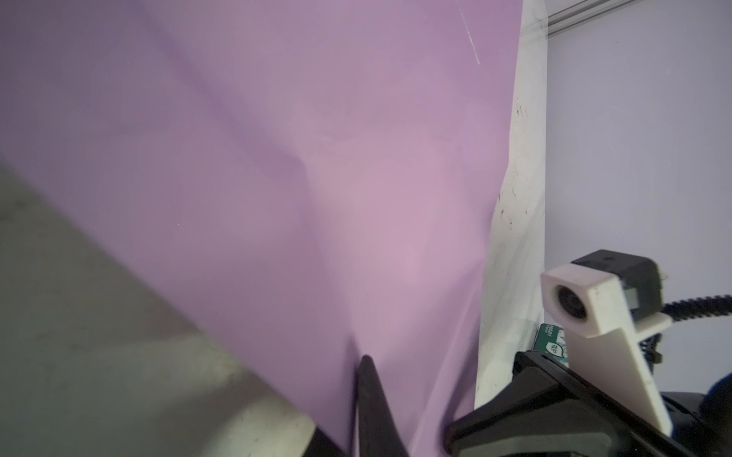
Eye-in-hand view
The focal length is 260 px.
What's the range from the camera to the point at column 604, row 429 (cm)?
About 13.2 cm from the camera.

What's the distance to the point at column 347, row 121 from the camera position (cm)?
Estimated at 8.8 cm.

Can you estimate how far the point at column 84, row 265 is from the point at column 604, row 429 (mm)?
223 mm

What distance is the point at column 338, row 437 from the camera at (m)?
Close to 0.061 m.

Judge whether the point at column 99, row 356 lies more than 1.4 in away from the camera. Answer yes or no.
yes

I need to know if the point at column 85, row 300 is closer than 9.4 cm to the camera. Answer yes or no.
yes

